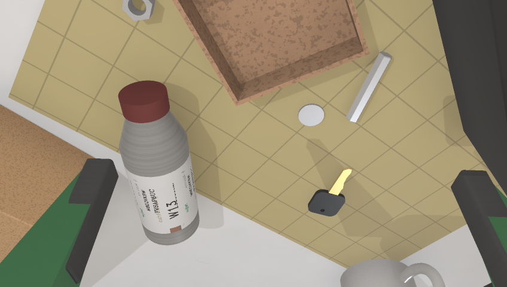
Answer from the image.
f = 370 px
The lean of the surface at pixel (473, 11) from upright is 0°.
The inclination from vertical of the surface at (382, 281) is 1°.
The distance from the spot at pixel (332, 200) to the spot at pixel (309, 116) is 90 millimeters.
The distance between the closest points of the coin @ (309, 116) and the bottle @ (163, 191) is 80 millimeters.
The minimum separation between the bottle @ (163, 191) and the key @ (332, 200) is 95 millimeters.
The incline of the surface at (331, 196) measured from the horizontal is 3°.
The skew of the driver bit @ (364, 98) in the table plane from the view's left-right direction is 75°.
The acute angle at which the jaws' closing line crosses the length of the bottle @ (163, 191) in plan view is 88°.
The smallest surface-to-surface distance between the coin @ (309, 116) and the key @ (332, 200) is 51 millimeters.
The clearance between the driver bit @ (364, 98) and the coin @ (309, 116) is 15 millimeters.
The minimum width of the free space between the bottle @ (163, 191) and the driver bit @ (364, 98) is 113 millimeters.
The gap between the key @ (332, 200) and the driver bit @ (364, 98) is 48 millimeters.
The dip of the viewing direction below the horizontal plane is 51°.
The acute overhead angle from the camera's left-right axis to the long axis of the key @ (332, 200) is 72°.
